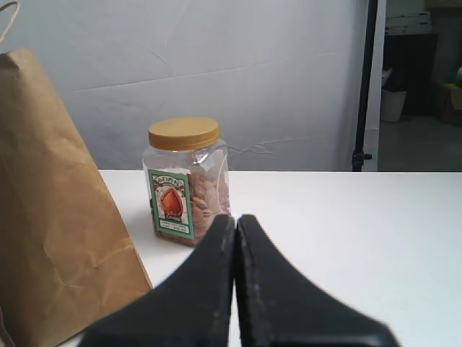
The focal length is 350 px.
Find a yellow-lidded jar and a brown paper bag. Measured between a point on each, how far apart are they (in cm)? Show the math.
Yellow-lidded jar: pixel (185, 163), depth ≈ 47.0 cm
Brown paper bag: pixel (71, 267), depth ≈ 35.2 cm
Gap across the image ≈ 14.0 cm
Depth gap = 47.0 - 35.2 = 11.8 cm
Total distance = √(gap across the image² + depth gap²) = √(14.0² + 11.8²) = 18.3 cm
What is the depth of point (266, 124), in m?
1.030
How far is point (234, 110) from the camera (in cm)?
101.8
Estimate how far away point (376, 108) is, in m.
1.010
